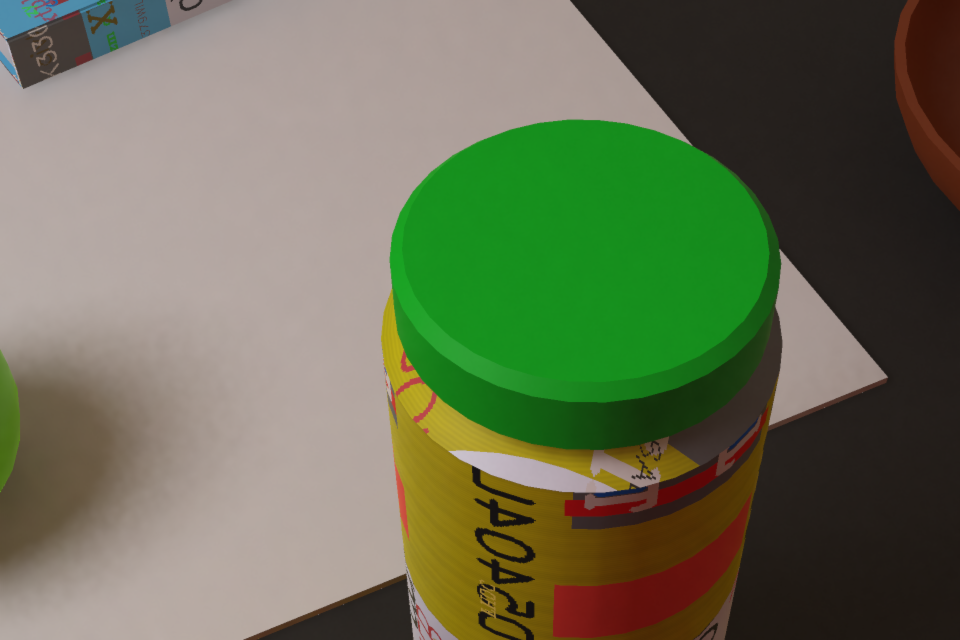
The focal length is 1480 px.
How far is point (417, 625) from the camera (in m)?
0.284
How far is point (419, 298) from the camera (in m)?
0.215
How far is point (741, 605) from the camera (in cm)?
35.5
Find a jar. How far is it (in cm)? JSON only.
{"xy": [579, 385], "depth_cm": 20.4}
